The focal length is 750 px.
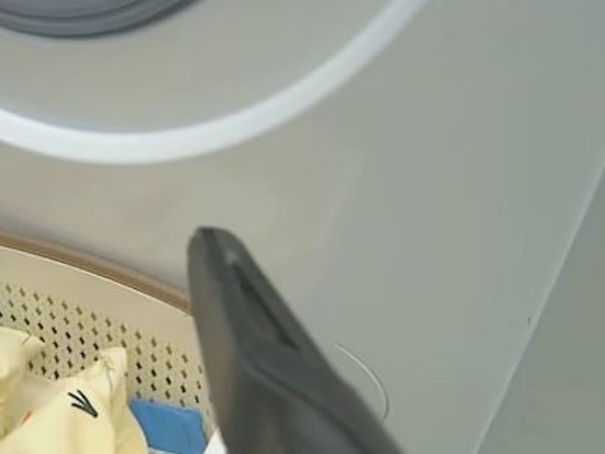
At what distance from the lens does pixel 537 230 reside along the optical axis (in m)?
0.38

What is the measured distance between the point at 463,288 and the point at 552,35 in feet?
0.47

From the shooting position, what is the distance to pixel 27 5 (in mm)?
396

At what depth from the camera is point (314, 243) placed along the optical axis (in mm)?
424

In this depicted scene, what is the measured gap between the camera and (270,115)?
1.253ft

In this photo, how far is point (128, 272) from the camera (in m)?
0.49

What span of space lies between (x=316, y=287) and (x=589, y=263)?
1.184 feet

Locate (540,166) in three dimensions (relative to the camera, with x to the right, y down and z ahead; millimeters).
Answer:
(93, -26, 353)

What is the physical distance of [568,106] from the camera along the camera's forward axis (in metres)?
0.33

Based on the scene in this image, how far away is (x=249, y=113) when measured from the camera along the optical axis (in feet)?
1.30

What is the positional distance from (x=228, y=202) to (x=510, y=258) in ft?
0.44

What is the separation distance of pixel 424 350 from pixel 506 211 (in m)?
0.11

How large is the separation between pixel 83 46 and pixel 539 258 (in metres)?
0.25

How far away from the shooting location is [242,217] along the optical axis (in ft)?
1.41

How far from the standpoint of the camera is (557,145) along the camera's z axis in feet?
1.13

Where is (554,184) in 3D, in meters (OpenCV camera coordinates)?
(0.098, -0.019, 0.357)

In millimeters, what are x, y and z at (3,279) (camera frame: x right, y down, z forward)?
(-211, 42, 521)

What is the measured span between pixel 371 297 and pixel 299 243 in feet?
0.15
